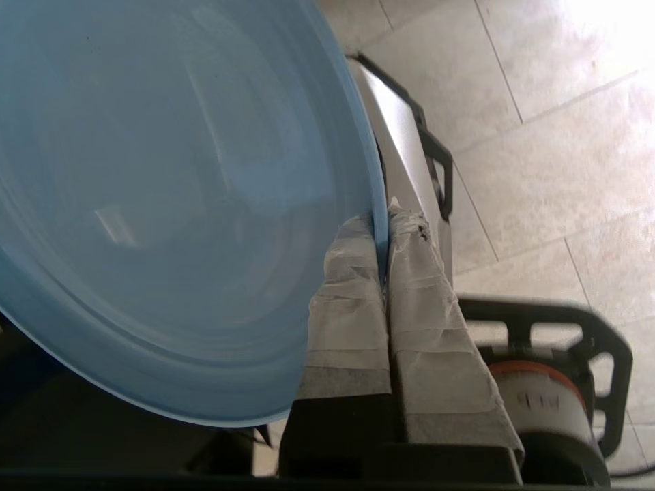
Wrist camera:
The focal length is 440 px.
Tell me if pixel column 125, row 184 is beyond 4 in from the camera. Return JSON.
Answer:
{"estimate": true}
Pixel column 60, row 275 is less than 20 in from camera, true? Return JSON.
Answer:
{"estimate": true}
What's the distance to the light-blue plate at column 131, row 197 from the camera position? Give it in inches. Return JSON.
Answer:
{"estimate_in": 7.5}
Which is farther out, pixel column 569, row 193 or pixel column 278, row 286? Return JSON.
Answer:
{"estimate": "pixel column 569, row 193"}
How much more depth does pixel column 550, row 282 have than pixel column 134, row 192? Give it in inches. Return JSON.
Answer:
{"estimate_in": 39.1}
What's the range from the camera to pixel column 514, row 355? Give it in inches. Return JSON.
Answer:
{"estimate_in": 12.3}
